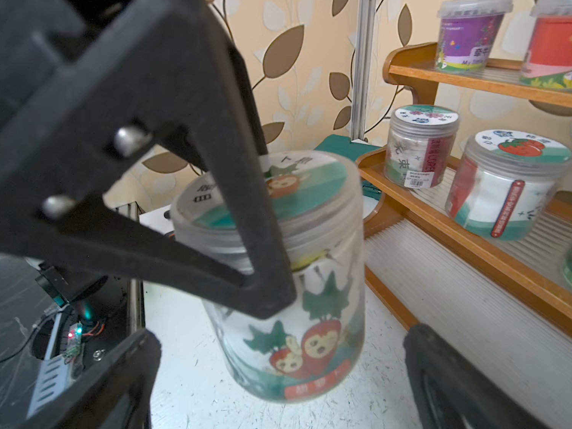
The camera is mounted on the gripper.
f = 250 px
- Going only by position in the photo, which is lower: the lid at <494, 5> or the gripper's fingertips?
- the gripper's fingertips
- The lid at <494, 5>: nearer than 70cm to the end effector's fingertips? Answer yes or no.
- yes
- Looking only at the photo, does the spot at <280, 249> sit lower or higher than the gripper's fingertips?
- higher
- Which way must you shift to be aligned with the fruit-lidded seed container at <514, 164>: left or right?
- right
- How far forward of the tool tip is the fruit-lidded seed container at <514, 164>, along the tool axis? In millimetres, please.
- approx. 160mm
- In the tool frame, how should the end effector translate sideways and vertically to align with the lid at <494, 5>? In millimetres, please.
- 218mm to the right / 137mm up
